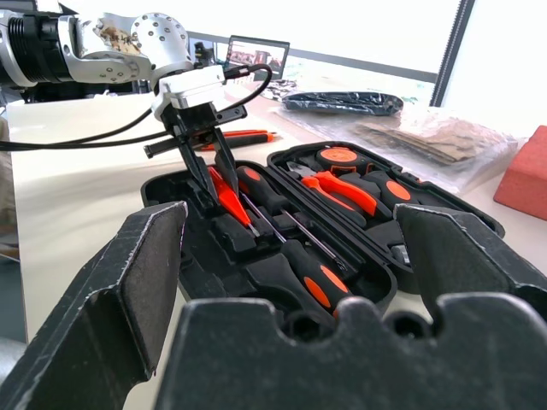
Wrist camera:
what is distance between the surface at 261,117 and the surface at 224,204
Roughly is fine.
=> 36 cm
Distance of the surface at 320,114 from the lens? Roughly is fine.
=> 68 cm
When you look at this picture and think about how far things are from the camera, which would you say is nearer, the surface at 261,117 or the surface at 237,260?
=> the surface at 237,260
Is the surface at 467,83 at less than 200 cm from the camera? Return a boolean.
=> true
